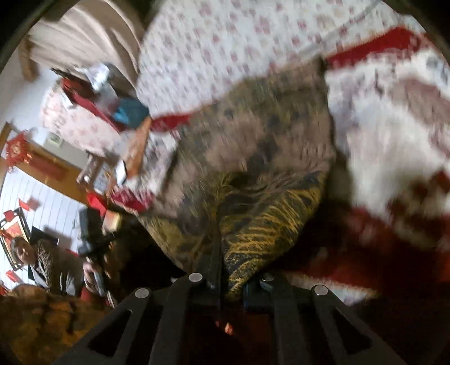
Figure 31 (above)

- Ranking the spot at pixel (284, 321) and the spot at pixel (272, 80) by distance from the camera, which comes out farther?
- the spot at pixel (272, 80)
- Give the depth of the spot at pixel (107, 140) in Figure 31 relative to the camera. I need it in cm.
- 140 cm
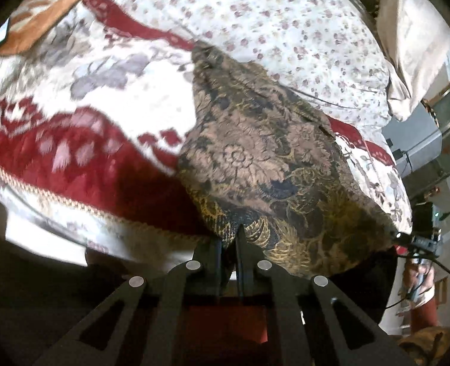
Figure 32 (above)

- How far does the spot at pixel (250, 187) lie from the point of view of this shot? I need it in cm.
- 20 cm
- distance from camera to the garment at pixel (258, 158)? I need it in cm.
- 23 cm
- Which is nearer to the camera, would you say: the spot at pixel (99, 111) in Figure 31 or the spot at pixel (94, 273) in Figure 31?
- the spot at pixel (94, 273) in Figure 31
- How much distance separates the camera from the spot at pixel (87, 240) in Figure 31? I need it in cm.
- 29 cm
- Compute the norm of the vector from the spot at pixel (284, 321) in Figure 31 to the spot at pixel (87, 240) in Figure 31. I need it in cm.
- 42 cm
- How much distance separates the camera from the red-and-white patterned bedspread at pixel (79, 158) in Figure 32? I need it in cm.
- 14 cm
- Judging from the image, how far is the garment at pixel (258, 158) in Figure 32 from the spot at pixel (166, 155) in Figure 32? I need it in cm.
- 11 cm
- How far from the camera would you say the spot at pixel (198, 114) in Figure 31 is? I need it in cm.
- 52 cm
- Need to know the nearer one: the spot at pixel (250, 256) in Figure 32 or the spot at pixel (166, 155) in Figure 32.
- the spot at pixel (250, 256) in Figure 32
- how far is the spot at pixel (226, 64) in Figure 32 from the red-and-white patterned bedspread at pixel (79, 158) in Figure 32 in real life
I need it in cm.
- 28 cm
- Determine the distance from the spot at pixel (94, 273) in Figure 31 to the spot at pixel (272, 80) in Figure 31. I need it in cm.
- 60 cm
